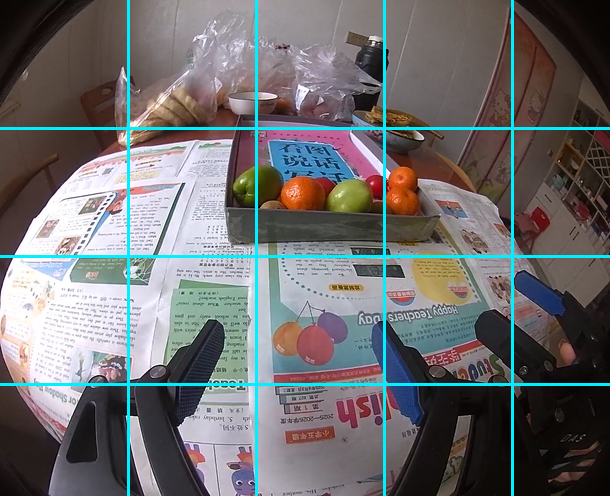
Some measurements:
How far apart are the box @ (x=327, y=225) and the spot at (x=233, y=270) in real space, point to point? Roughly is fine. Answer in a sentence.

The real-world distance between the box @ (x=327, y=225) and the spot at (x=233, y=270) is approximately 9 cm.

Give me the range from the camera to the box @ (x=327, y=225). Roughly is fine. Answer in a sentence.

The camera depth at the box @ (x=327, y=225) is 21 cm.

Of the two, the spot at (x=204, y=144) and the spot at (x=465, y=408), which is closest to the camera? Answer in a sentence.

Depth-wise, of the spot at (x=204, y=144) and the spot at (x=465, y=408), the nearer is the spot at (x=465, y=408).

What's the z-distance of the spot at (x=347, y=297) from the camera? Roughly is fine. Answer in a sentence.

The depth of the spot at (x=347, y=297) is 19 cm.

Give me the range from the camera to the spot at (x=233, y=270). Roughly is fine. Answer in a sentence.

The distance between the camera and the spot at (x=233, y=270) comes out to 19 cm.

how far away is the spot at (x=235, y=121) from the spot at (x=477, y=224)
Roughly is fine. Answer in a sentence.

The spot at (x=477, y=224) and the spot at (x=235, y=121) are 54 cm apart.

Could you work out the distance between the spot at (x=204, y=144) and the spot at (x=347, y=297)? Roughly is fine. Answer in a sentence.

The straight-line distance between the spot at (x=204, y=144) and the spot at (x=347, y=297) is 35 cm.

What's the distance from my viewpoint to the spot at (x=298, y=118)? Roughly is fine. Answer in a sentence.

The spot at (x=298, y=118) sits 39 cm from the camera.

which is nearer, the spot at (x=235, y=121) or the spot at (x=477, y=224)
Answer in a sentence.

Of the spot at (x=235, y=121) and the spot at (x=477, y=224), nearest the camera position is the spot at (x=477, y=224).

